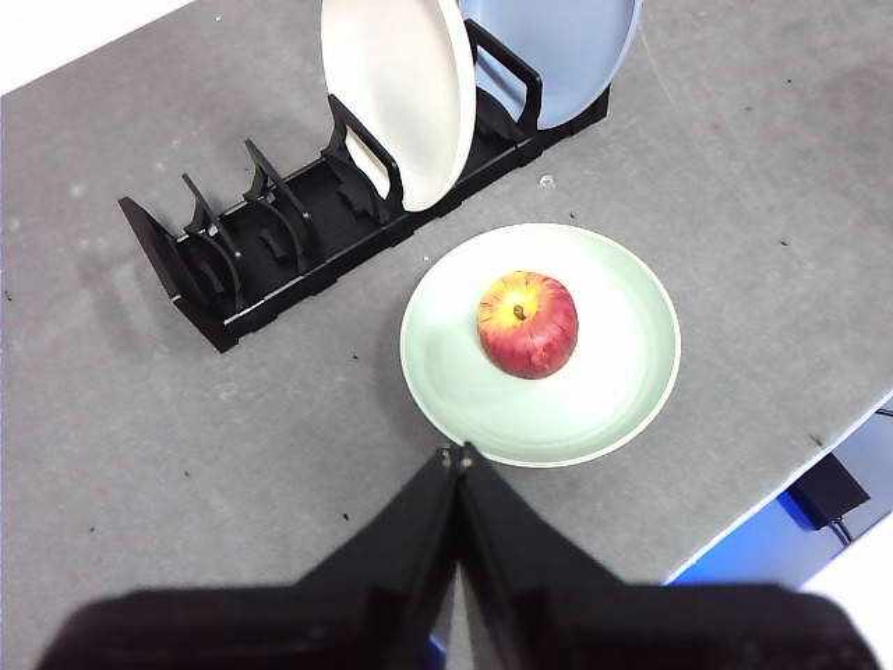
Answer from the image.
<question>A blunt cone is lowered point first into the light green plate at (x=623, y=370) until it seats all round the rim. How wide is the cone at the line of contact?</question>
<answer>18 cm.</answer>
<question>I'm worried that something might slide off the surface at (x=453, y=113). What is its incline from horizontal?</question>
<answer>77°.</answer>
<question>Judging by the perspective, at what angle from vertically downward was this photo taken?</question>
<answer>30°.</answer>
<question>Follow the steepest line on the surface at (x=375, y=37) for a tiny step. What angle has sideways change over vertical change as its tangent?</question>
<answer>23°.</answer>
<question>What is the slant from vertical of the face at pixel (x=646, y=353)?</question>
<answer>66°.</answer>
